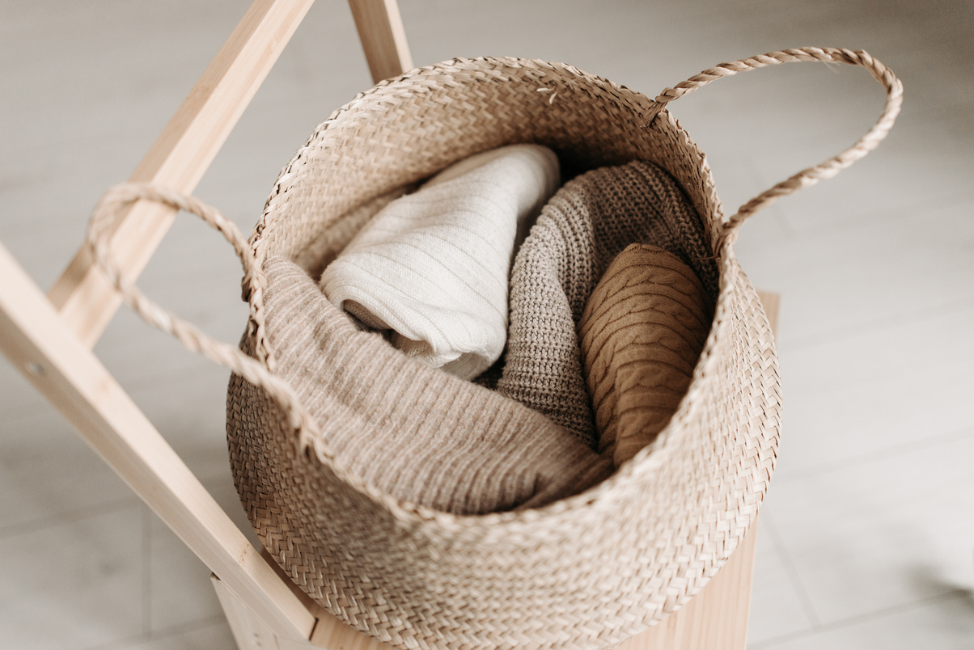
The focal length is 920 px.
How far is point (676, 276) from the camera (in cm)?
60.7
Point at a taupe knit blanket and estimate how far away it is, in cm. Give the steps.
Location: (416, 415)
Edges: (267, 324), (565, 496)
Span in pixels = √((565 − 267)² + (496 − 324)²) = 344 px
Real span ≈ 20.8 cm
Depth = focal length × real span / span in pixels = 920 × 20.8 / 344 = 55.6 cm
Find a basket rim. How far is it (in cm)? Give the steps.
Location: (631, 465)
Edges: (467, 61), (553, 516)
Span in pixels = √((553 − 467)² + (516 − 61)²) = 463 px
Real span ≈ 24.1 cm
Depth = focal length × real span / span in pixels = 920 × 24.1 / 463 = 47.9 cm
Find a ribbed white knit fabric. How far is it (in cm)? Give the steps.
Location: (447, 259)
Edges: (388, 329), (539, 146)
Span in pixels = √((539 − 388)² + (329 − 146)²) = 237 px
Real span ≈ 16.8 cm
Depth = focal length × real span / span in pixels = 920 × 16.8 / 237 = 65.2 cm
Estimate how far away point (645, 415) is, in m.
0.538
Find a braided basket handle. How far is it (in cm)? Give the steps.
Location: (182, 327)
Edges: (108, 191), (315, 434)
Span in pixels = √((315 − 108)² + (434 − 191)²) = 319 px
Real span ≈ 15.6 cm
Depth = focal length × real span / span in pixels = 920 × 15.6 / 319 = 45.0 cm
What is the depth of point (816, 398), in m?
0.848
